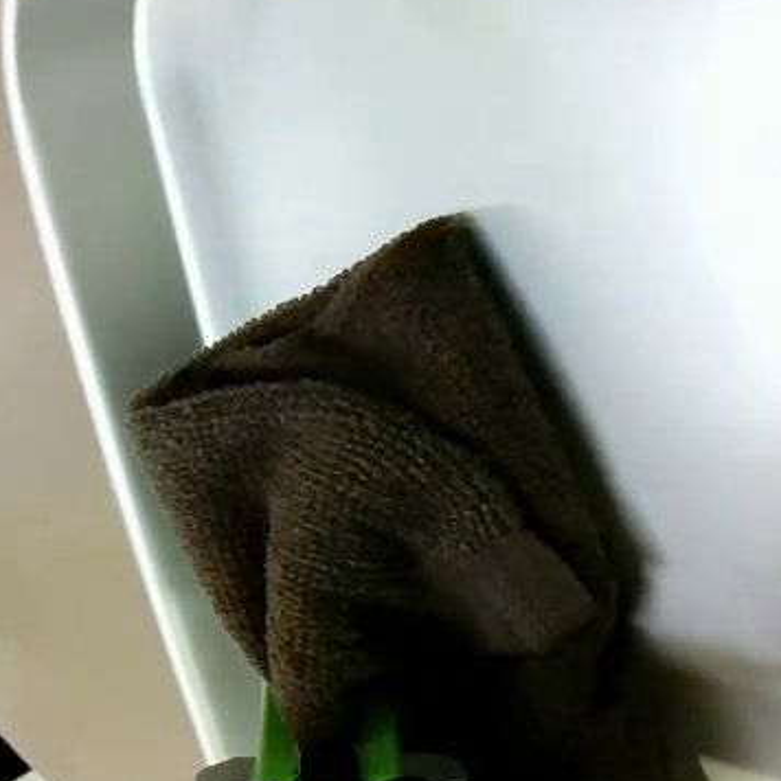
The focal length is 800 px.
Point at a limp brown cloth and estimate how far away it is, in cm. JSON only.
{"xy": [389, 503], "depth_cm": 11.0}
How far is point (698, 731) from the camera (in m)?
0.118
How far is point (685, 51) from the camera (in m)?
0.081
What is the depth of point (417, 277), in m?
0.110
